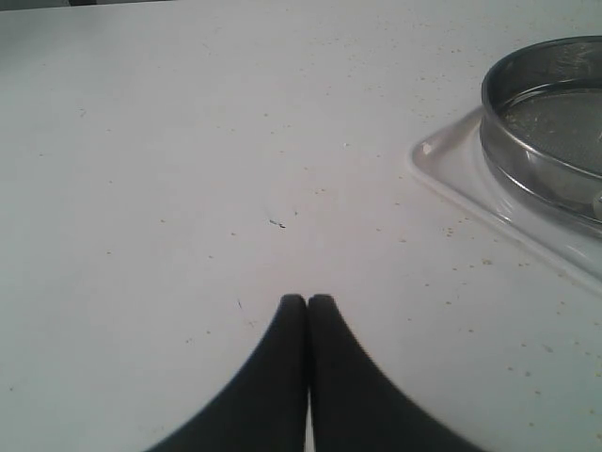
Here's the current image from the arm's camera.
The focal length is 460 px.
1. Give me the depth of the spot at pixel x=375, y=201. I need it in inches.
About 13.3 inches.
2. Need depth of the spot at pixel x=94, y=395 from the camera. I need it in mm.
About 246 millimetres.
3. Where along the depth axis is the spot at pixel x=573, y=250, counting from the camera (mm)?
About 292 millimetres.
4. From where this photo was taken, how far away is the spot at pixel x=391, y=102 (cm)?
About 43.5 centimetres.
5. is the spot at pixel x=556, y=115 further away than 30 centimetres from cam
Yes.
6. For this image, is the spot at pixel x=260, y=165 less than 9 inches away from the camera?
No.
